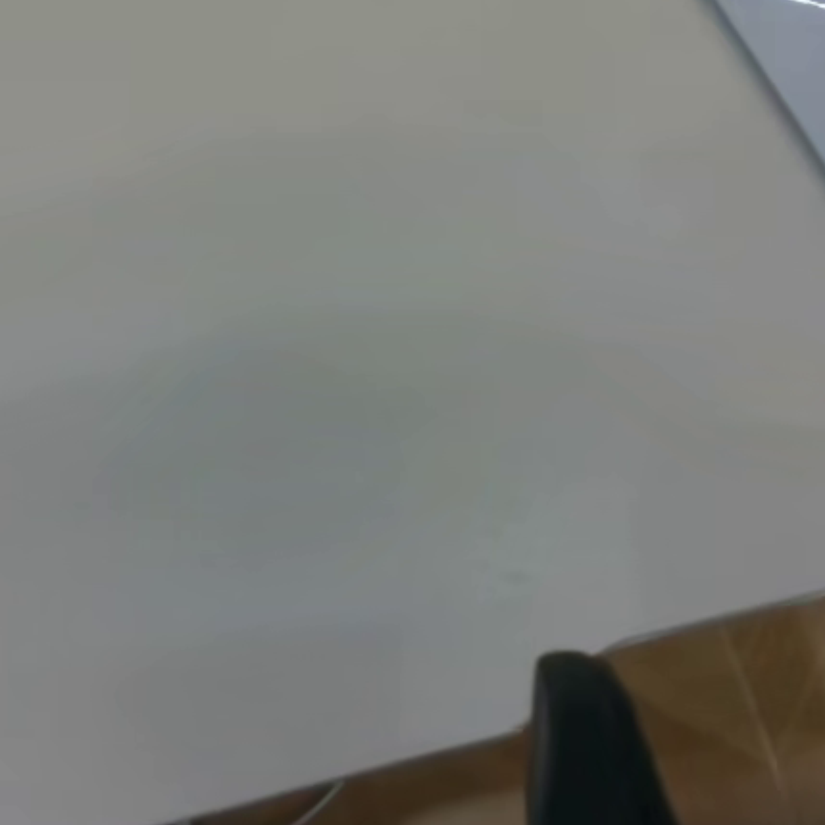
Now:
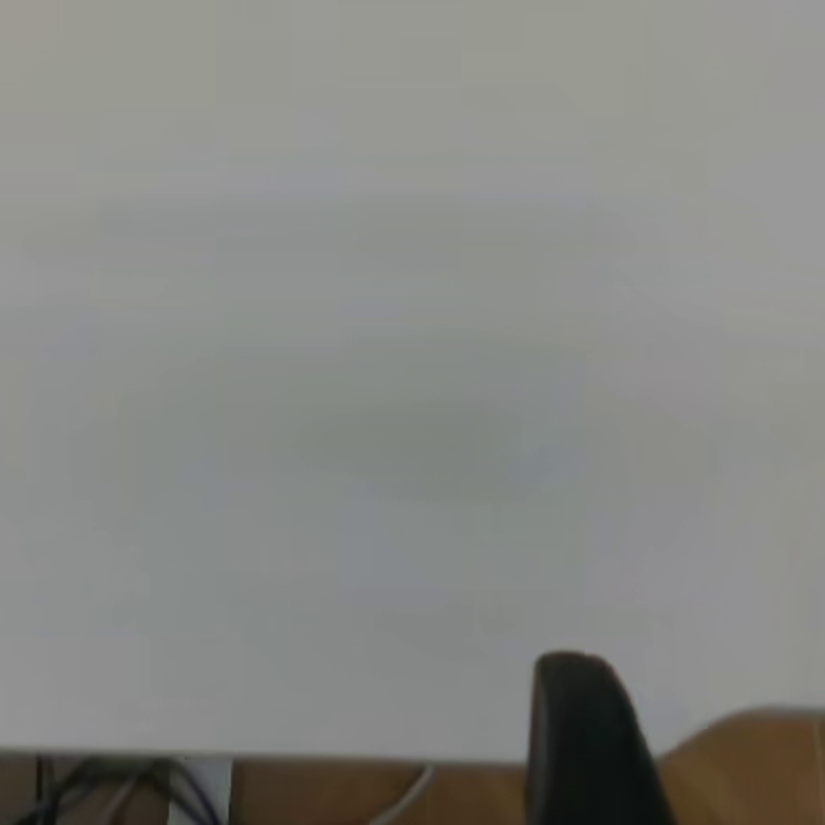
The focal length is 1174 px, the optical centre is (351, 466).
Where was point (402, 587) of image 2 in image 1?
[273, 623]
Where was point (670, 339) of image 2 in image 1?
[457, 321]
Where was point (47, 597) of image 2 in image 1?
out of view
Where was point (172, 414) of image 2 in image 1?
[10, 518]
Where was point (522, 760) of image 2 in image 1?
[422, 751]
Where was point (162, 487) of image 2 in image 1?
[20, 592]
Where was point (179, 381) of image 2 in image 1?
[8, 484]
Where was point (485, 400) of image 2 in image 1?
[305, 424]
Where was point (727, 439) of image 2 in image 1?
[531, 402]
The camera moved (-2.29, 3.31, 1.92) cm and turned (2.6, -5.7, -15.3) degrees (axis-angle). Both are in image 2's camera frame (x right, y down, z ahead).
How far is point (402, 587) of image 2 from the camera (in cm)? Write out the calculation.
Match in image 1: (273, 623)
Lens distortion: small
Corrected for the turn = (273, 623) rotated by (-2.6, 5.7, 15.3) degrees = (343, 666)
Shift in y = 666 - 587 = 79 px
Pixels from centre = 666 - 466 = 200 px
Depth = (focal length * move down - pixels from centre * move ahead) / shift = (1174 * 3.31 - 200 * 1.92) / 79 = (3885.94 - 384) / 79 = 3501.94 / 79 = 44.3 cm
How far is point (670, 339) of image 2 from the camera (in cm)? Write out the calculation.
Match in image 1: (457, 321)
Lens distortion: small
Corrected for the turn = (457, 321) rotated by (-2.6, 5.7, 15.3) degrees = (602, 421)
Shift in y = 421 - 339 = 82 px
Pixels from centre = 421 - 466 = -45 px
Depth = (focal length * move down - pixels from centre * move ahead) / shift = (1174 * 3.31 - (-45) * 1.92) / 82 = (3885.94 - (-86.4)) / 82 = 3972.34 / 82 = 48.4 cm
